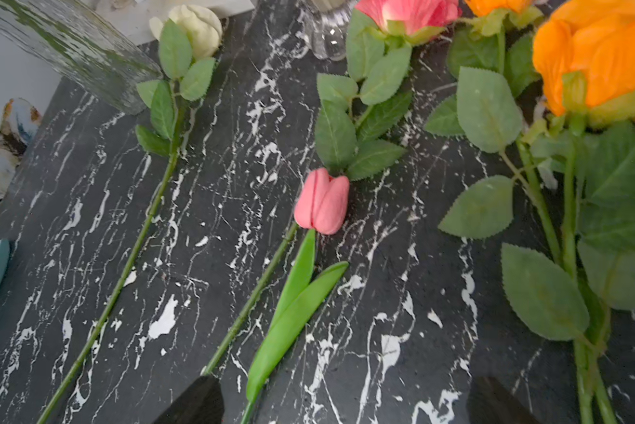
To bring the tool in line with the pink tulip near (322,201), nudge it left.
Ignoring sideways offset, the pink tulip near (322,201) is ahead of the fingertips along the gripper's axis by 14.7 cm.
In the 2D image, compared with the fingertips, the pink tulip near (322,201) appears higher.
